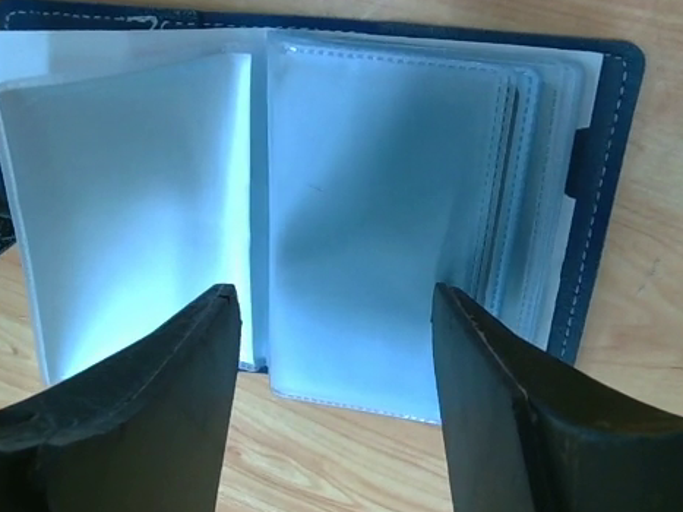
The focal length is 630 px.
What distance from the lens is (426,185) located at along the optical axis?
0.142 m

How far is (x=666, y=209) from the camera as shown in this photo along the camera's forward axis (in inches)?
5.70

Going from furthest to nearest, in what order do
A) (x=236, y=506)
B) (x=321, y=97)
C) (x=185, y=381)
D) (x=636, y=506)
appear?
(x=236, y=506), (x=321, y=97), (x=185, y=381), (x=636, y=506)

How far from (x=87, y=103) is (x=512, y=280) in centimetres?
10.8

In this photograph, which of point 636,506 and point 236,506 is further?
point 236,506

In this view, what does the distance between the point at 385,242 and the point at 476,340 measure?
49 millimetres

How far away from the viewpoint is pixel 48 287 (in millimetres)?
154

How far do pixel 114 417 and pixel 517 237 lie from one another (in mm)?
99

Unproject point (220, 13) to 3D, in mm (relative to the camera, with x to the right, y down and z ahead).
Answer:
(-30, -61, 154)

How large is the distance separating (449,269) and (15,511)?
4.40 inches

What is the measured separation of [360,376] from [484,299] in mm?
40

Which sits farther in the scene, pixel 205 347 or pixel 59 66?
pixel 59 66

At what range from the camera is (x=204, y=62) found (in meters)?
0.146

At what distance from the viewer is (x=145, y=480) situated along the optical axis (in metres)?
0.081

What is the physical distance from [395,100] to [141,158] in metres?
0.064

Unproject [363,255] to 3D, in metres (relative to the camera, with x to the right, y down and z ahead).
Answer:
(0.005, 0.000, 0.153)

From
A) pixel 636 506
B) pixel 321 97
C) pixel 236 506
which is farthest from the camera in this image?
pixel 236 506

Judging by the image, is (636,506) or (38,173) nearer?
(636,506)

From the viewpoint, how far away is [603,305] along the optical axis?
0.158m

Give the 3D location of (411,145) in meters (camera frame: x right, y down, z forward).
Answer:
(0.016, -0.025, 0.139)

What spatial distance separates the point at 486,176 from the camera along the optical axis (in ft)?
0.454

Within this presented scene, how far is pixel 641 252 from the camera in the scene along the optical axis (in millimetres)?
150

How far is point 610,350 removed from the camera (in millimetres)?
163
